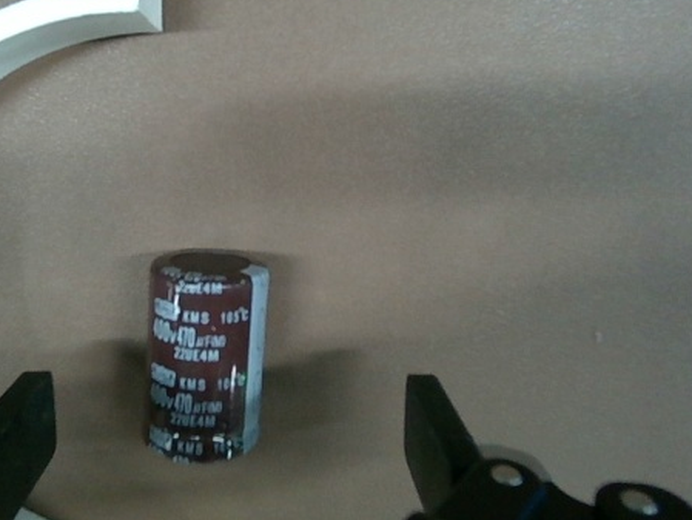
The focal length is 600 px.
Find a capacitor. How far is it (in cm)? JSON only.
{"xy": [207, 355], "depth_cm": 14.1}
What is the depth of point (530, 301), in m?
0.167
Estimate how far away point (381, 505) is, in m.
0.175
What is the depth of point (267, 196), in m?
0.163
